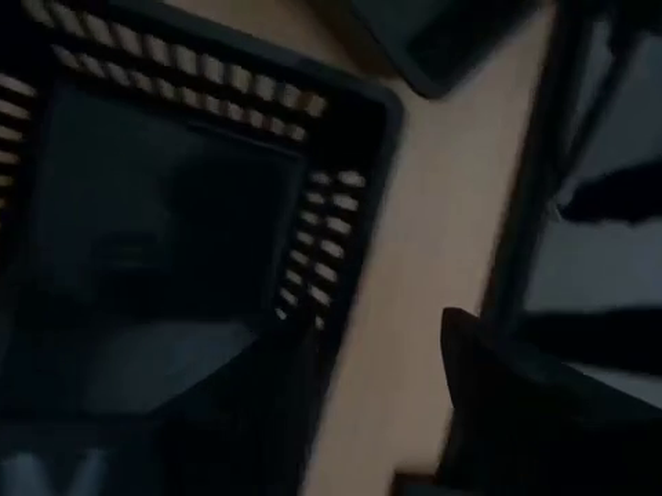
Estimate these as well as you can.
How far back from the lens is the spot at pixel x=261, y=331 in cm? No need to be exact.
19 cm
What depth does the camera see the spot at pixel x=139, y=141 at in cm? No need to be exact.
17 cm
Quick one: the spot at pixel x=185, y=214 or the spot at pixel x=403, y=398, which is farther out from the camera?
the spot at pixel x=403, y=398
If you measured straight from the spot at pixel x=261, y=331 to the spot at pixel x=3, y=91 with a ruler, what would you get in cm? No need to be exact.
12 cm
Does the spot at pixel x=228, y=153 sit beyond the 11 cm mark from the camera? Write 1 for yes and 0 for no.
1
